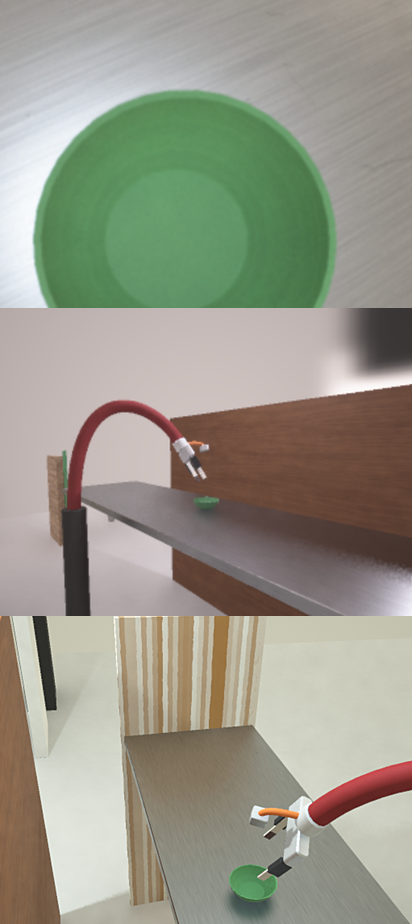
line length the bowl at (184,242) to point (48,273) = 6 cm.
additional distance point (48,125) beyond point (48,273) = 4 cm.
distance camera to the bowl at (184,242) = 23 cm.
point (77,80) depth (from camera) = 24 cm.
point (253,3) depth estimate = 26 cm.
depth of point (122,76) = 24 cm.
